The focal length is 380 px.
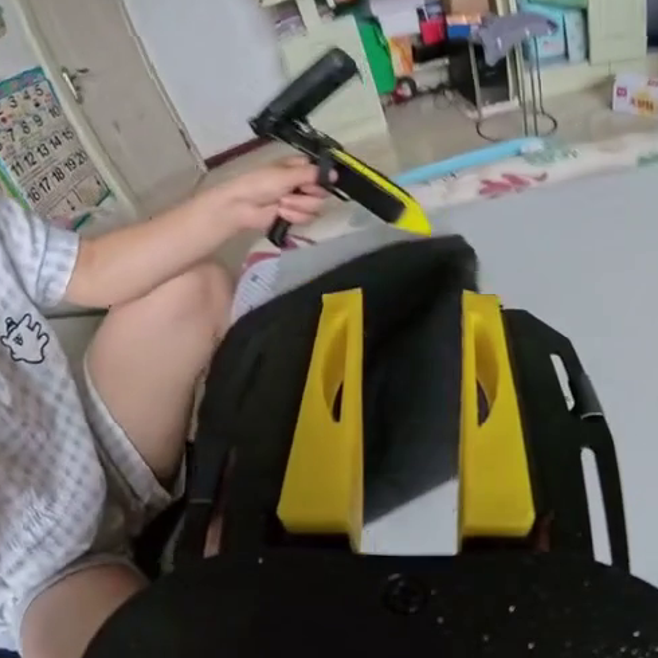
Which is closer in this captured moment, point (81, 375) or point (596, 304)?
point (596, 304)

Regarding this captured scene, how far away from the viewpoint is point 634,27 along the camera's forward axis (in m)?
1.188

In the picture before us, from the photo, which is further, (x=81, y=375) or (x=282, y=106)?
(x=81, y=375)

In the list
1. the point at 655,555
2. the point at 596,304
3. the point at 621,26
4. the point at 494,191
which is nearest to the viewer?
the point at 655,555

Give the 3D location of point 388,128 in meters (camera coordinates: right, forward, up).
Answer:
(0.310, 1.955, 1.146)

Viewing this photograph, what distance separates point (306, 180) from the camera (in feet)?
1.220

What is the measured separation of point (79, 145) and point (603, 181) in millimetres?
2208

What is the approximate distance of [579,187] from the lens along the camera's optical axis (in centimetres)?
38.1

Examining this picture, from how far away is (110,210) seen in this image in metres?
1.856

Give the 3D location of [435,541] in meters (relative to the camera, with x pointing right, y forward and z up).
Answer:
(0.062, 0.211, -0.135)

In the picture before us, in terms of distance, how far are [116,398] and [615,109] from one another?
7.116 ft

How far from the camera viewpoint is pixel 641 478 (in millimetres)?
183

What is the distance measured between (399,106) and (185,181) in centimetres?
157.8

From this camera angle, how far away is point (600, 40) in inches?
51.52

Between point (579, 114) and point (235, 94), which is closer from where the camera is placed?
point (579, 114)

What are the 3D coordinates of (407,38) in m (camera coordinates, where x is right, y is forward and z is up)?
(0.375, 1.710, 1.633)

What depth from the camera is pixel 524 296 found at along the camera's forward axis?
31.5 cm

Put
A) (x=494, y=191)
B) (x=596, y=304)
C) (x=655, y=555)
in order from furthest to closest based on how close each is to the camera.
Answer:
(x=494, y=191) → (x=596, y=304) → (x=655, y=555)

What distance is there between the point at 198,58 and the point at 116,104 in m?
0.648

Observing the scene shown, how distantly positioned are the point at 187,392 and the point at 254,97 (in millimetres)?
2472

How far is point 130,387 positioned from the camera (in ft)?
1.582

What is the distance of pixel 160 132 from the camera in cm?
229.9

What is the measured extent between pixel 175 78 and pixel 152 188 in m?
0.816
